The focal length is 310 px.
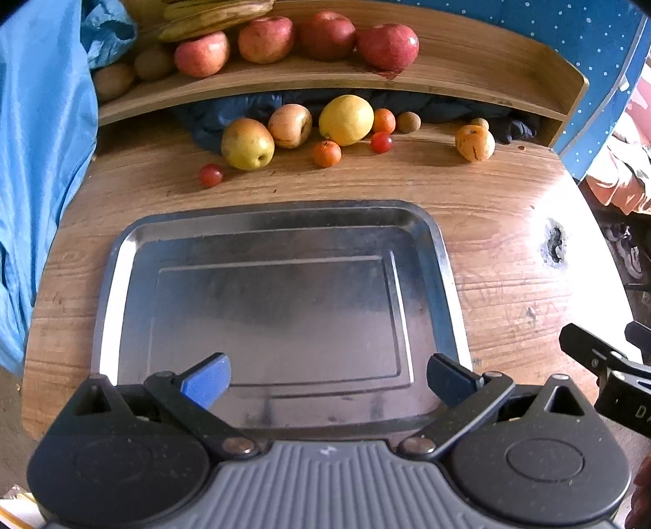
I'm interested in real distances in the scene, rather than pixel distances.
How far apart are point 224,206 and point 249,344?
12.6cm

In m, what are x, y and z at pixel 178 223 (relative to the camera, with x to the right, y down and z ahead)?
(-0.136, -0.039, 0.260)

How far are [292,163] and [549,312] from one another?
0.305 meters

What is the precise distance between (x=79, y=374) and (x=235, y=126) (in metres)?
0.281

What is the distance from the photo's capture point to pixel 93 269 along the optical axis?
250 millimetres

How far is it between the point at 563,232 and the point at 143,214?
0.475 metres

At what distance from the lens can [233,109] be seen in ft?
1.006

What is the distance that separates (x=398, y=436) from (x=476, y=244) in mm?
190

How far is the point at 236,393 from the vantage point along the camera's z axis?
0.680ft

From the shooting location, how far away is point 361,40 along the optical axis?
0.905 ft

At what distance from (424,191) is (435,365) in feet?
0.732

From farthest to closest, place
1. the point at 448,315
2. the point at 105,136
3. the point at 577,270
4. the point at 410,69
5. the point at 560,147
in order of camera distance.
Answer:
the point at 560,147 → the point at 105,136 → the point at 410,69 → the point at 577,270 → the point at 448,315

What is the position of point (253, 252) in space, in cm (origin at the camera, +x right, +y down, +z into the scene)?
(-6.2, -1.1, 26.1)

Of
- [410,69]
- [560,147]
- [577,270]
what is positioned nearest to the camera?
[577,270]

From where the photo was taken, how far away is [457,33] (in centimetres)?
30.6

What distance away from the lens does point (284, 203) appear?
0.268 meters

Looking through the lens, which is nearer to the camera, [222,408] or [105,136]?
[222,408]

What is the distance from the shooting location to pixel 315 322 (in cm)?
23.5

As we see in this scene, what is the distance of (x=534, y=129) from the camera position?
0.340 meters

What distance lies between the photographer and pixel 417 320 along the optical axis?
236 mm

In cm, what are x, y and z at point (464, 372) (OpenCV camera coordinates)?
(5.1, 3.9, 9.9)

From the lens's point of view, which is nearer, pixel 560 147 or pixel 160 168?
pixel 160 168

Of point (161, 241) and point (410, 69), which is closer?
point (161, 241)
